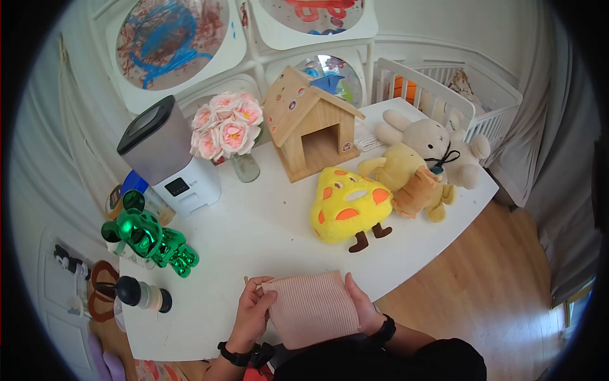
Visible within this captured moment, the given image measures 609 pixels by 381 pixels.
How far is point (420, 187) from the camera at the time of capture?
35.9 centimetres

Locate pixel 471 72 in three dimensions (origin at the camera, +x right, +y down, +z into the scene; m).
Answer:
(1.313, -0.925, 0.952)

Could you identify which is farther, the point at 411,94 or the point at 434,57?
the point at 434,57

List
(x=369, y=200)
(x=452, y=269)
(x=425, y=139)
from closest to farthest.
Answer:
(x=369, y=200) → (x=425, y=139) → (x=452, y=269)

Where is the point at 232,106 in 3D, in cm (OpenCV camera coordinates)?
(-17.6, -18.2, 39.4)

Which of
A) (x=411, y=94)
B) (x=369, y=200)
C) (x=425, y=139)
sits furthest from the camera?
(x=411, y=94)

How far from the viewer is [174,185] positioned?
0.434m

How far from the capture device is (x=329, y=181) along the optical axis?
17.33 inches

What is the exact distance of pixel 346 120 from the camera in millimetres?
484

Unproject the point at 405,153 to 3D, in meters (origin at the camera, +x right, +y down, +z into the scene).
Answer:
(0.224, -0.077, 0.414)

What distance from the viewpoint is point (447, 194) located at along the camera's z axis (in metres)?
0.402

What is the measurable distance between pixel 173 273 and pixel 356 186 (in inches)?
21.59

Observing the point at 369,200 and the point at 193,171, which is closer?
the point at 369,200

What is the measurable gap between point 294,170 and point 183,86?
1.402 ft

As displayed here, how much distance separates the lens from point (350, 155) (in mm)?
583

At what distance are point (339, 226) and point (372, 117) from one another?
20.58 inches

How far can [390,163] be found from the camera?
415mm

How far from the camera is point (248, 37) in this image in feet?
1.524

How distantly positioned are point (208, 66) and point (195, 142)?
263 millimetres

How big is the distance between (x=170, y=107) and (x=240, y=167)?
267 mm

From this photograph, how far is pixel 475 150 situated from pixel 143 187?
0.930 meters

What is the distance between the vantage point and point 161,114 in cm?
32.4

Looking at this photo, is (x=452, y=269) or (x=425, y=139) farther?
(x=452, y=269)
